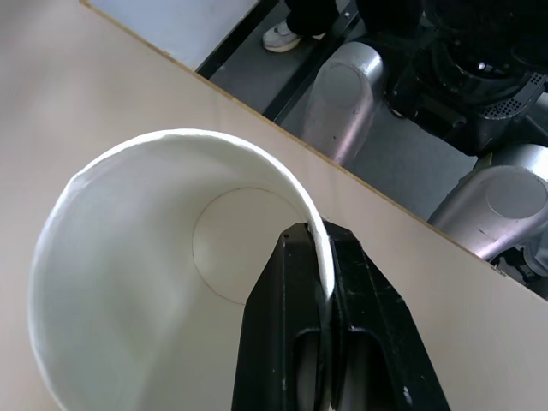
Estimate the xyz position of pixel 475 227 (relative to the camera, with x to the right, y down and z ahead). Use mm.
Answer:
(236, 23, 391)

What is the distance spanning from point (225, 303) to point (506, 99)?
1.196 ft

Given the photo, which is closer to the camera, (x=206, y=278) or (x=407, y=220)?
(x=206, y=278)

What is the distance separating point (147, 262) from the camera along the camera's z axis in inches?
4.75

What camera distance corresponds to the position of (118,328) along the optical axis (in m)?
0.101

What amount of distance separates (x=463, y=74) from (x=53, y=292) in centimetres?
37.7

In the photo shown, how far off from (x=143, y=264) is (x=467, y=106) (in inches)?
14.63

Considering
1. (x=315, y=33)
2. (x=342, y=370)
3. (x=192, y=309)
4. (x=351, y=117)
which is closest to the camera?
(x=342, y=370)

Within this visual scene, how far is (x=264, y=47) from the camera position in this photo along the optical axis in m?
1.151

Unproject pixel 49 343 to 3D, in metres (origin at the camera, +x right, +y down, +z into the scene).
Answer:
(-0.053, 0.032, 0.078)

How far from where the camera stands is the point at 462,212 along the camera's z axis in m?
0.396

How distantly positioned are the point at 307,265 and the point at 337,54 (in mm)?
388

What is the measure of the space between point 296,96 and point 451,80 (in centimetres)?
81.3

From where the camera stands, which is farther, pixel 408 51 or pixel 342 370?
pixel 408 51

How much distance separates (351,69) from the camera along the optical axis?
39.1cm

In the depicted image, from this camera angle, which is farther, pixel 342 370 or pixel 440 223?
pixel 440 223

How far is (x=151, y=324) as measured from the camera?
0.115m

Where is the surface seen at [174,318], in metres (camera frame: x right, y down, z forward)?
(-0.037, 0.041, 0.125)

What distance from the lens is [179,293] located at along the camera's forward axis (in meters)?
0.133

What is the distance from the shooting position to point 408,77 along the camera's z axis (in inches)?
14.57

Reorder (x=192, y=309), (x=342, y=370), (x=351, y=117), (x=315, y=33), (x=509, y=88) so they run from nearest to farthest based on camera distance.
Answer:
(x=342, y=370) → (x=192, y=309) → (x=509, y=88) → (x=351, y=117) → (x=315, y=33)

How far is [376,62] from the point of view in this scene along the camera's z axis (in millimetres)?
383

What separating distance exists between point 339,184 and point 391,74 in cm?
19.8
